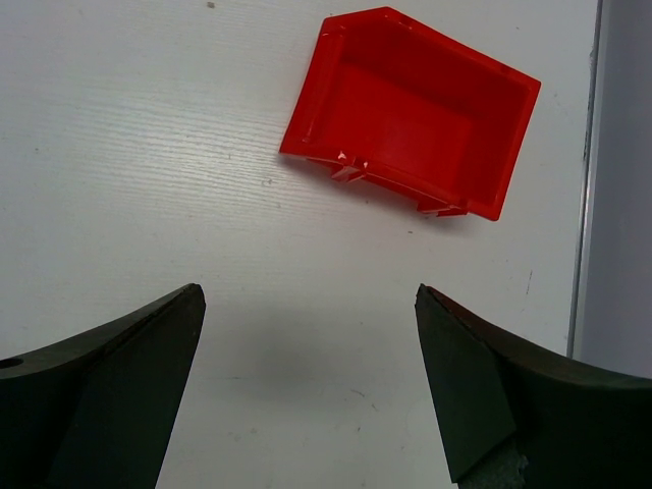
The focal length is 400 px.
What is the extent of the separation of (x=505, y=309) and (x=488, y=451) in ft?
1.17

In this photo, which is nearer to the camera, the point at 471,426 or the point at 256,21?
the point at 471,426

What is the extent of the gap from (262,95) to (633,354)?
1.474ft

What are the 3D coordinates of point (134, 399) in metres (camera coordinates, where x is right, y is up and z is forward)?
(-0.047, -0.037, 0.097)

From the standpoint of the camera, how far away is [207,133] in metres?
0.34

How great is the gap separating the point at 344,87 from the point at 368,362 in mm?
258

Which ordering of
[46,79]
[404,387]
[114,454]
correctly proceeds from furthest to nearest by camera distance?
[404,387]
[46,79]
[114,454]

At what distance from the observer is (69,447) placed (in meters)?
0.07

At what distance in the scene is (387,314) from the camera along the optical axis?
38.3 cm

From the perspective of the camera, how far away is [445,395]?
0.12 meters

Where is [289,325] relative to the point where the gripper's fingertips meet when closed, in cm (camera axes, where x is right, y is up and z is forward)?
(-2.7, -5.2, 21.6)

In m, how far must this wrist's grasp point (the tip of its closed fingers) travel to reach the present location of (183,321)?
0.04

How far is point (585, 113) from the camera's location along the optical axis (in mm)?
416

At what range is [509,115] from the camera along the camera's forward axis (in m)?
0.33

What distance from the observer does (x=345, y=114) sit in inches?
14.36

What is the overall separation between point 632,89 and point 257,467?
0.55 meters

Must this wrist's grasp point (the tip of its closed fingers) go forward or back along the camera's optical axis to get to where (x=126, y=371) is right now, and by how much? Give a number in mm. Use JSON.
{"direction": "back", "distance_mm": 57}

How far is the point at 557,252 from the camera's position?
1.372 feet

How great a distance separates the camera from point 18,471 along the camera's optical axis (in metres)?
0.07

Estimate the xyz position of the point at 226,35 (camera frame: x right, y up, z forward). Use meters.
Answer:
(-0.086, 0.186, 0.342)

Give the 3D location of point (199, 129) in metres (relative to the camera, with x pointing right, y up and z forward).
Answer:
(-0.109, 0.104, 0.341)

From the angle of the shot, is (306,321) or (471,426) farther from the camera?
(306,321)

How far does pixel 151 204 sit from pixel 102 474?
0.936 ft

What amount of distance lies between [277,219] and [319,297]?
0.267 feet

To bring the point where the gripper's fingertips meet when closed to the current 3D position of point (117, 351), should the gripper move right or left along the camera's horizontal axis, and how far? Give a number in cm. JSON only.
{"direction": "left", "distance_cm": 4.0}

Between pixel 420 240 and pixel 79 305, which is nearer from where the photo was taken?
pixel 79 305

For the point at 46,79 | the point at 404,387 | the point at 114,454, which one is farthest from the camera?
the point at 404,387
